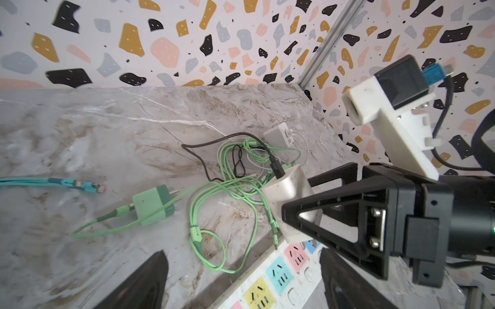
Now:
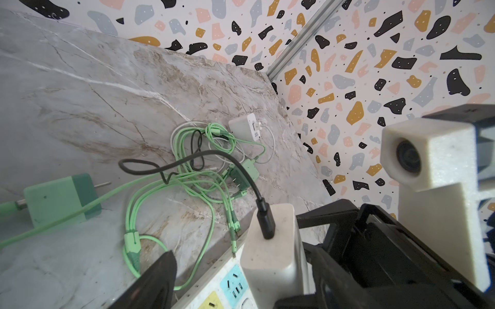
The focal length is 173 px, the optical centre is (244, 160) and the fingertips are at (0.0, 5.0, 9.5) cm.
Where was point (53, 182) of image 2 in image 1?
[147, 191]
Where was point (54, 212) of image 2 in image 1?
[148, 210]
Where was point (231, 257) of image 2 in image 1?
[274, 250]
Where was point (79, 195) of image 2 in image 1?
[161, 199]
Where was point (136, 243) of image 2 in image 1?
[198, 235]
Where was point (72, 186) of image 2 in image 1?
[156, 193]
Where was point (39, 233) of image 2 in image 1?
[141, 223]
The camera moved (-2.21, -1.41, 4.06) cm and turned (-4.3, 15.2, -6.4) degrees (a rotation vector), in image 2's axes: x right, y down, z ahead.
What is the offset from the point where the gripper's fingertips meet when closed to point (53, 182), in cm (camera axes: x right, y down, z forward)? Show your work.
In image 1: (147, 191)
Lens distortion: small
Without the rotation = (147, 191) rotated by (4.3, -15.2, 6.4) degrees = (73, 167)
Parallax in x = 73 - 53 = 20 px
Pixels from centre = 73 - 244 = -171 px
Depth = (focal length * move right - pixels from centre * move ahead) / parallax = (173 * (-2.21) - (-171) * 4.06) / 20 = (-382.33 - (-694.26)) / 20 = 311.93 / 20 = 15.6 cm
Right of the camera = (x - centre x) * depth / focal length = (53 - 244) * 15.6 / 173 = -17.2 cm
Down from the camera = (y - centre y) * depth / focal length = (182 - 160) * 15.6 / 173 = 2.0 cm
Offset = (right, down, depth) - fingertips = (-17.2, 2.0, 15.6) - (0.0, 5.0, 9.5) = (-17.2, -3.0, 6.1) cm
Between the fingers? no
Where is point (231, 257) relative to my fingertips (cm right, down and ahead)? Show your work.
In image 1: (274, 250)
Lens distortion: small
Without the rotation = (274, 250) rotated by (4.3, -15.2, 6.4) degrees = (218, 234)
Parallax in y = 234 - 257 = -23 px
Pixels from centre = 234 - 160 = 74 px
Depth = (focal length * move down - pixels from centre * move ahead) / parallax = (173 * (-1.41) - 74 * 4.06) / (-23) = (-243.93 - 300.44) / (-23) = -544.37 / (-23) = 23.7 cm
Right of the camera: about -1.8 cm
Down from the camera: about 12.5 cm
Offset = (right, down, depth) - fingertips = (-1.8, 12.5, 23.7) - (0.0, 5.0, 9.5) = (-1.8, 7.5, 14.2) cm
Between the fingers? no
